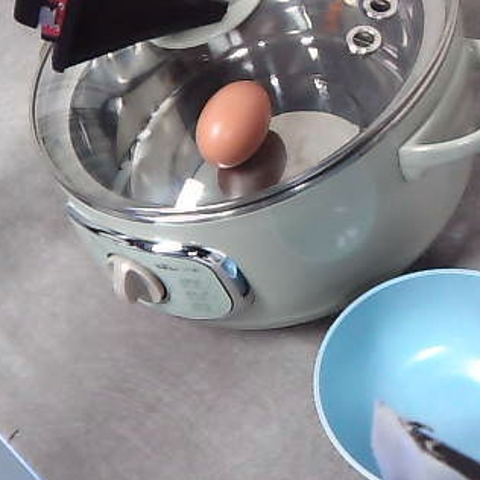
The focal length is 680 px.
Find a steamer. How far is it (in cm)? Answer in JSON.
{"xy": [333, 242], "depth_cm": 34.5}
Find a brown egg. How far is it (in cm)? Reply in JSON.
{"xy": [233, 122], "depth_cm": 41.9}
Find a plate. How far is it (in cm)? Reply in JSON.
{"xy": [454, 374], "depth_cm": 37.0}
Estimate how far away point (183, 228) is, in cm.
33.8
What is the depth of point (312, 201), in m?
0.320
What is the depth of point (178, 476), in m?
0.413
